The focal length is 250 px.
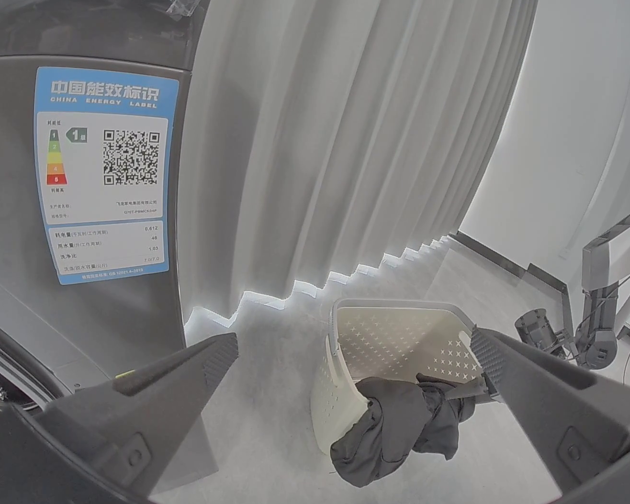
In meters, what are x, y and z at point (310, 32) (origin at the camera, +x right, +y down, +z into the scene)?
(-0.029, -0.566, 0.496)

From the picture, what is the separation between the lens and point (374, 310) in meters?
0.590

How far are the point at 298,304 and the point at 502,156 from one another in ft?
6.521

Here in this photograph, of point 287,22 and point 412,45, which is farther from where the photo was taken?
point 412,45

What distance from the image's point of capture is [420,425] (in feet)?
1.132

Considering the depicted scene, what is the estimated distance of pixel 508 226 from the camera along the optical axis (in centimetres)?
175.4

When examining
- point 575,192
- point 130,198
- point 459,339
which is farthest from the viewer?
point 575,192

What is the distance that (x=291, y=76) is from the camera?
0.565 metres

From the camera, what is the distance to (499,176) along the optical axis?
1678mm

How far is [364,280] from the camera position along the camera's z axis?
1.242 meters

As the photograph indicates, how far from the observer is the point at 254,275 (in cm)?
92.6

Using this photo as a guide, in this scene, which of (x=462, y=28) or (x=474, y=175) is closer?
(x=462, y=28)

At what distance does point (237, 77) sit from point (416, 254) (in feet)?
4.970

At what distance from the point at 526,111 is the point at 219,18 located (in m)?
2.241

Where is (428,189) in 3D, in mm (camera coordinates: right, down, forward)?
(614, -330, 1223)

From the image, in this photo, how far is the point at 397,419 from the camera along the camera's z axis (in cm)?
33.7

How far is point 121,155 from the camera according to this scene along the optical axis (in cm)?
9.7

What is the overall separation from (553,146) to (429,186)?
1338mm

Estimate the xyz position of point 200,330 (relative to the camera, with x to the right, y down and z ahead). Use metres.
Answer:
(-0.375, 0.265, 0.788)

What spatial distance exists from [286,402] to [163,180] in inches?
27.97

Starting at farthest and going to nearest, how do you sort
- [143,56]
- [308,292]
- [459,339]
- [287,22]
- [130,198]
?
[308,292] → [459,339] → [287,22] → [130,198] → [143,56]

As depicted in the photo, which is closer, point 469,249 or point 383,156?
point 383,156

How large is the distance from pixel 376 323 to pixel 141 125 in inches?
24.43
